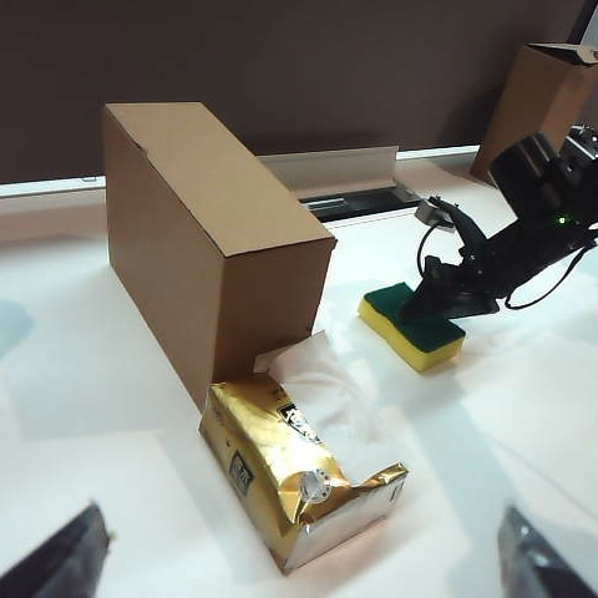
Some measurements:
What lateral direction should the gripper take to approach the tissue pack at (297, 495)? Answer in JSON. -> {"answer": "left"}
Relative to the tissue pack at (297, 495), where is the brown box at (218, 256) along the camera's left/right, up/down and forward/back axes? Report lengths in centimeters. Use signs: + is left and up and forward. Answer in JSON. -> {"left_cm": 5.2, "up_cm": 15.8, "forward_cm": -0.1}
